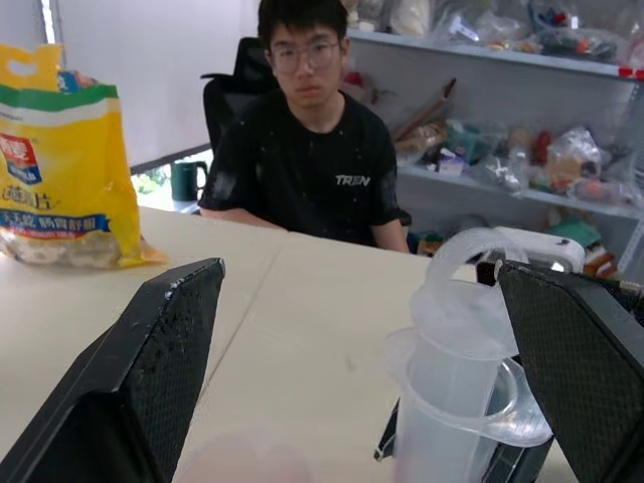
[INFO] pixel (29, 88) camera distance: 411 millimeters
[INFO] pixel (594, 375) range from camera: 67 millimeters
[INFO] distance pixel (594, 375) to pixel (53, 247): 569 millimeters
[INFO] pixel (206, 111) ↔ pixel (7, 157) distance: 817 millimeters
[INFO] direct distance pixel (100, 87)–pixel (29, 88): 66 millimeters
[INFO] depth reading for pixel (450, 147): 1572 millimeters
